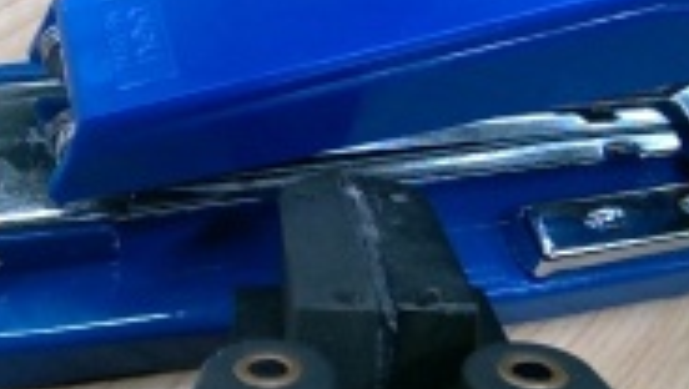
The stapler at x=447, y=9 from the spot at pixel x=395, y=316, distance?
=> About 4.7 cm apart.
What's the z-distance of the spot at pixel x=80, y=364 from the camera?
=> Close to 10.3 cm.
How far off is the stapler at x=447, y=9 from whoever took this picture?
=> 9.7 cm.
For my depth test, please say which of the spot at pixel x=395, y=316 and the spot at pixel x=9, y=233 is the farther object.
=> My answer is the spot at pixel x=9, y=233.
